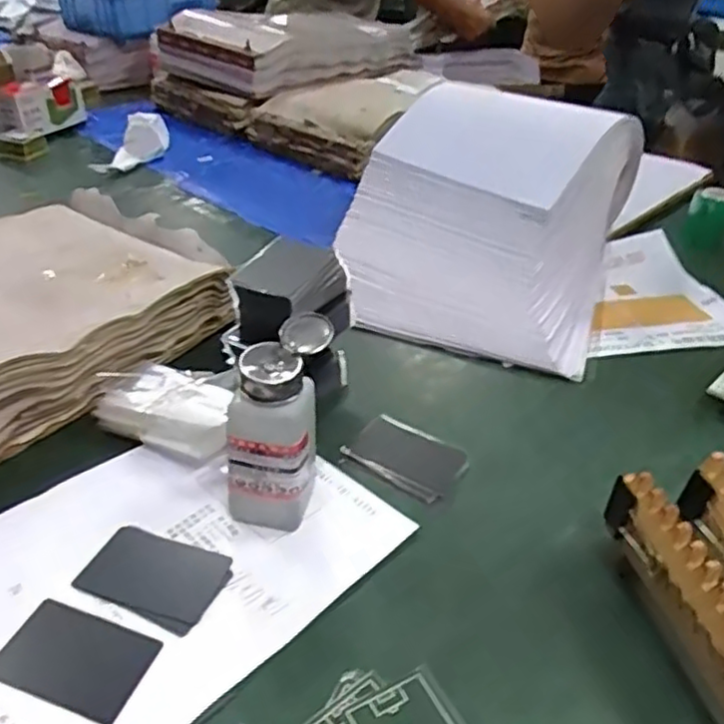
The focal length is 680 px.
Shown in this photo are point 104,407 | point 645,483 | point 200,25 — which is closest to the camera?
point 645,483

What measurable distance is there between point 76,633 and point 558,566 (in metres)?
0.32

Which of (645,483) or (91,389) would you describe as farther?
(91,389)

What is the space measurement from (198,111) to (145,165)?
0.29 meters

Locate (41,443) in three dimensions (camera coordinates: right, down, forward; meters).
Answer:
(-0.255, 0.065, 0.540)

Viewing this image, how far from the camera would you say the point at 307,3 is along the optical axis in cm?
185.0

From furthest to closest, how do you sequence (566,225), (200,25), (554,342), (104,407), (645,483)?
(200,25) > (566,225) > (554,342) > (104,407) > (645,483)

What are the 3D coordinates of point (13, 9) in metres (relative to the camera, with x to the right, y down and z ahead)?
(-1.089, -1.102, 2.118)

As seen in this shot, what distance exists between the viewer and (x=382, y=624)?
422 mm

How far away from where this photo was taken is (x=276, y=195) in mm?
1088

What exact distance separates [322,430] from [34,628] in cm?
25.0

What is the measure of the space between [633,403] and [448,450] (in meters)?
0.20

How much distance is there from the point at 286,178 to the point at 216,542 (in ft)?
2.47

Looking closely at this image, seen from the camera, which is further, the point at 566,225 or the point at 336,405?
the point at 566,225

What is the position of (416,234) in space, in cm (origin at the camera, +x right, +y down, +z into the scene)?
(6.1, -14.4, 76.6)

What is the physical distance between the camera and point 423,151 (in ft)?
2.97

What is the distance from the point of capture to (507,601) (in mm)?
446

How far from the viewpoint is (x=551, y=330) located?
26.90 inches

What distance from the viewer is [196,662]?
1.297 feet

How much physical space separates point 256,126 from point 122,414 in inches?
32.43

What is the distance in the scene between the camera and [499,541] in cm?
48.5

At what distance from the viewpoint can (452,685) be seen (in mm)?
395

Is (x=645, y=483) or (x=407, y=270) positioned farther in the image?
(x=407, y=270)
